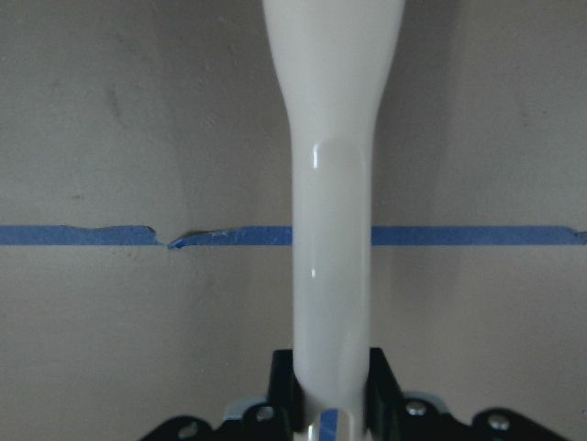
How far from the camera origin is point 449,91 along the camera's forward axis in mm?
164

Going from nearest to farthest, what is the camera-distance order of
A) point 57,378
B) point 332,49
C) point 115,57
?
point 332,49, point 115,57, point 57,378

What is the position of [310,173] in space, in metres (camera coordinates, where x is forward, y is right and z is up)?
(0.119, 0.004, 0.014)

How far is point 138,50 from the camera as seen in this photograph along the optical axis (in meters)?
0.158

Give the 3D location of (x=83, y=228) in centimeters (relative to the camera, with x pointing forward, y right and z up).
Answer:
(18.9, -9.4, -0.3)

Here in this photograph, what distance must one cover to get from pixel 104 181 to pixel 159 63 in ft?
0.181

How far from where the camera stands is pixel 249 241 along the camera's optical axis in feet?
0.631

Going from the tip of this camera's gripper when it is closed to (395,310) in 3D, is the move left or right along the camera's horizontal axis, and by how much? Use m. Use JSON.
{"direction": "right", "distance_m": 0.037}

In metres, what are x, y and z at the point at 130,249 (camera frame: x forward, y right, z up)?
(0.194, -0.075, -0.012)

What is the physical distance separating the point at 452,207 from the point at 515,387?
0.119 metres

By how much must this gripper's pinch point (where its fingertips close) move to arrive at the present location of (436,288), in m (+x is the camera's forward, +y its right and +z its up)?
(0.043, 0.055, 0.026)

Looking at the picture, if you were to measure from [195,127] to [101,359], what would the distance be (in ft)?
0.444

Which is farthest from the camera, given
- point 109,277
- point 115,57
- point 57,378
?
point 57,378

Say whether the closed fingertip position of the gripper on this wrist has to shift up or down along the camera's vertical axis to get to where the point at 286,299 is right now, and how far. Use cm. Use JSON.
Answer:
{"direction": "up", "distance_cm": 2.1}

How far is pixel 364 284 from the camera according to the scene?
12.5 cm

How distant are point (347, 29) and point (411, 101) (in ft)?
0.219

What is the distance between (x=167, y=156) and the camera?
0.175m

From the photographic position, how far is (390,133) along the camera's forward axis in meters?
0.171

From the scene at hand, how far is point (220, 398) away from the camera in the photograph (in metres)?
0.234

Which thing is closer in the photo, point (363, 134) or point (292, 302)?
point (363, 134)

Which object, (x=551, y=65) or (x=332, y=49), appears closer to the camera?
(x=332, y=49)

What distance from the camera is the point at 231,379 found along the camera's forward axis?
0.748 feet

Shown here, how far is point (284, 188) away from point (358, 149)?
0.068 meters

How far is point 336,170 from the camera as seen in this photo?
0.117m

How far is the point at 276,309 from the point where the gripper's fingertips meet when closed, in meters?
0.055
